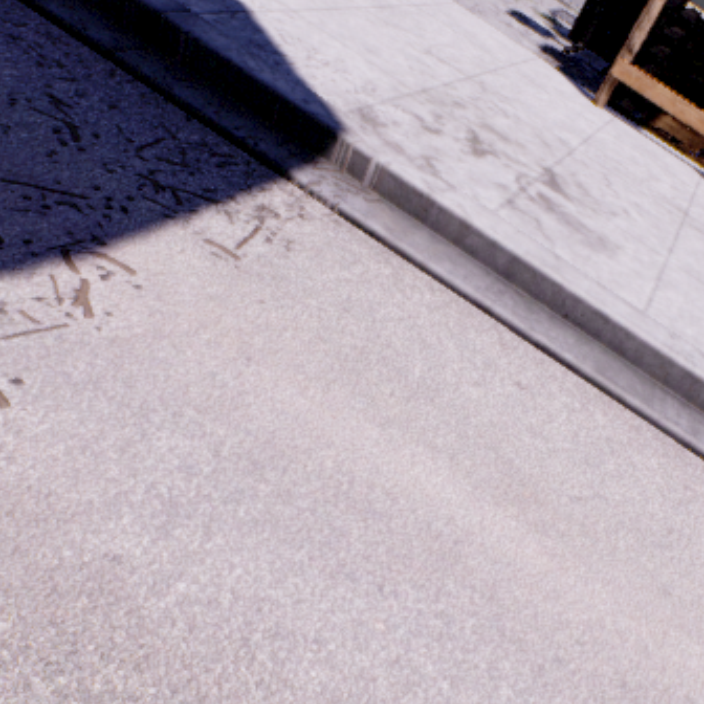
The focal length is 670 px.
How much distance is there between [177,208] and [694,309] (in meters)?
3.65

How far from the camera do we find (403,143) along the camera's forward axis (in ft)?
16.6

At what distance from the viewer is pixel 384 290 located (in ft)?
13.2

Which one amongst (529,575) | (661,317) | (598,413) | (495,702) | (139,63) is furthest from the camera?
(139,63)

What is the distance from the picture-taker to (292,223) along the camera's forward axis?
13.8ft

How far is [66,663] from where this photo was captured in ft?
6.32

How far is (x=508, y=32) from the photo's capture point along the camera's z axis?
9.95 m

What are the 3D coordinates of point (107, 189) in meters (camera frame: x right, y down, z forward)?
(-1.21, -0.78, 3.80)

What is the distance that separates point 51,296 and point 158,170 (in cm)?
131

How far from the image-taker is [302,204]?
4.43 meters

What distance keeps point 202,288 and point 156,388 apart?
751mm

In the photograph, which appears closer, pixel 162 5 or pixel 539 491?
pixel 539 491

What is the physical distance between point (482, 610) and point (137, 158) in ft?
10.2

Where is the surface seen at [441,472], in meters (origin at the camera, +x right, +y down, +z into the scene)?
(0.42, 0.57, 3.02)

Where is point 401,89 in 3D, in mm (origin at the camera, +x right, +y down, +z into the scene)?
(454, -2096, 5900)

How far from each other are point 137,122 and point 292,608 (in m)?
3.25

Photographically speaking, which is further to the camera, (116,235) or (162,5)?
(162,5)

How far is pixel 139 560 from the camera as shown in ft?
7.36

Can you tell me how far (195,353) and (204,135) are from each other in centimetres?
205

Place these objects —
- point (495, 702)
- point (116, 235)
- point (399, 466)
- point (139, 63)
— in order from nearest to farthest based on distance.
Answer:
1. point (495, 702)
2. point (399, 466)
3. point (116, 235)
4. point (139, 63)

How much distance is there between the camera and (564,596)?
269cm

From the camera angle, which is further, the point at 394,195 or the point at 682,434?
the point at 394,195

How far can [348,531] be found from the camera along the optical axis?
8.53 ft
